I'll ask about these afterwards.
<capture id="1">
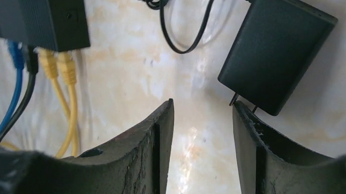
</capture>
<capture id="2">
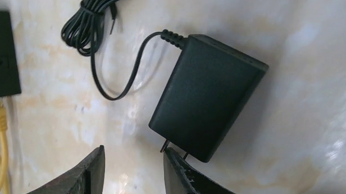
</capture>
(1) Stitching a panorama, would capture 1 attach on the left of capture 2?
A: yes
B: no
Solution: A
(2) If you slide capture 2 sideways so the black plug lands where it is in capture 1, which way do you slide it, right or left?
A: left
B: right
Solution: B
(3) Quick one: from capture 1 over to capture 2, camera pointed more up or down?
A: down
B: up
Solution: B
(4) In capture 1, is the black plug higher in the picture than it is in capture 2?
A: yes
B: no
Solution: A
